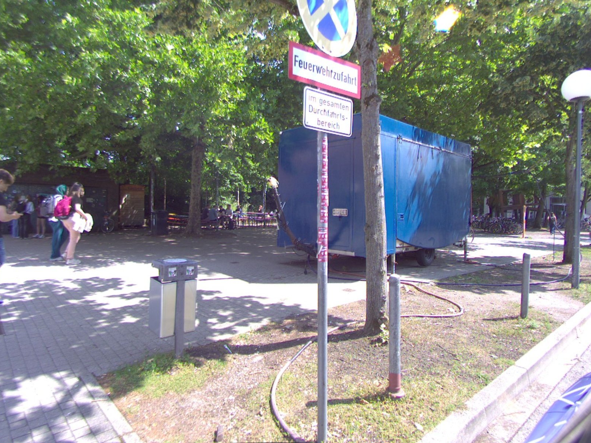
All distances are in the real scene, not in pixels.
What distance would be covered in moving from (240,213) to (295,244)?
61.8 ft

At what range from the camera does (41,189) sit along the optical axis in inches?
653

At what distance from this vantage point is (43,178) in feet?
51.3

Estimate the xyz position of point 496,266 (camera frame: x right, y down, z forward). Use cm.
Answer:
(489, 105, 923)

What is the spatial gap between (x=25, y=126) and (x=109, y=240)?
461cm

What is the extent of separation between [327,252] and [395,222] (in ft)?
4.83

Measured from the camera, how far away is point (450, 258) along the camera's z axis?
412 inches

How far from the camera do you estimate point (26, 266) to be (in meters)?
7.01

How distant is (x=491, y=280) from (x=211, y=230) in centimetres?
1367

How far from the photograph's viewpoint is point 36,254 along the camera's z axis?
8653 millimetres

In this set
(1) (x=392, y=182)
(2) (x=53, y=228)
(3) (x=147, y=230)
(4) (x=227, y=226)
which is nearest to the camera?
(1) (x=392, y=182)

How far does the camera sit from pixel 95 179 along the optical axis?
713 inches

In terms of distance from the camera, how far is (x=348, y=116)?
7.82ft

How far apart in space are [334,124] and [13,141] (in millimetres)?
15600

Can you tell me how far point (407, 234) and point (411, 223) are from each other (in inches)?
10.9

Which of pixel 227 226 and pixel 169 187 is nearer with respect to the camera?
pixel 227 226

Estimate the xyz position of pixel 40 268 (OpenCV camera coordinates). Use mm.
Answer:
(-5010, 883, 6957)

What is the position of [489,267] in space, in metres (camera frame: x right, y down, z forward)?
(4.57, 1.05, 8.94)

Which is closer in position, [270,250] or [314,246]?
[314,246]

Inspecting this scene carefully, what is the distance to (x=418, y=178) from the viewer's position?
7845 millimetres

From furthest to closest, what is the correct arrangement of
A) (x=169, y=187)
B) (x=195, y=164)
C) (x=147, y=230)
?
1. (x=169, y=187)
2. (x=147, y=230)
3. (x=195, y=164)

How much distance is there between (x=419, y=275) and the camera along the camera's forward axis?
740 centimetres

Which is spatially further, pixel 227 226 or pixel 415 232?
pixel 227 226
